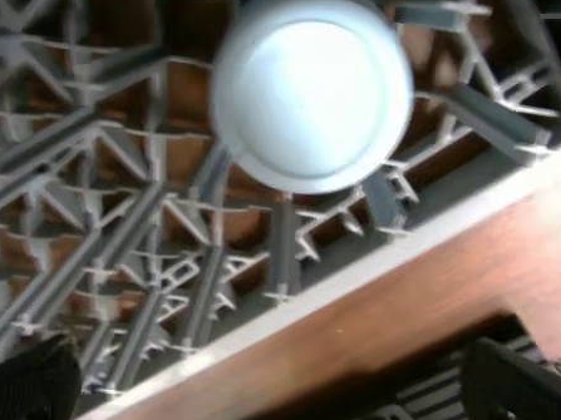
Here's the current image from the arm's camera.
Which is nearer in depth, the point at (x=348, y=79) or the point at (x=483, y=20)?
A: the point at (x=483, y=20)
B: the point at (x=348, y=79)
B
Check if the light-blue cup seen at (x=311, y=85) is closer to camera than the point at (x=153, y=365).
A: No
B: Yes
B
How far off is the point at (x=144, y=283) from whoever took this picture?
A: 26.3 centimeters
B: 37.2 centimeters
A
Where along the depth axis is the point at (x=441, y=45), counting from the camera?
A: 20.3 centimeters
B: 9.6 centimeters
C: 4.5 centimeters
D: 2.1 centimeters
A
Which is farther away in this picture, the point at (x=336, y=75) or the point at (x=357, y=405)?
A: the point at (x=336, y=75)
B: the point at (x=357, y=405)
B
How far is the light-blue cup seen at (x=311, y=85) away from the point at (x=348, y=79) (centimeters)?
1.0 centimeters
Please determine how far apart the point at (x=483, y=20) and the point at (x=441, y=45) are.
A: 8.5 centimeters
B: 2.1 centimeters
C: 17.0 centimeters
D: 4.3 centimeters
B
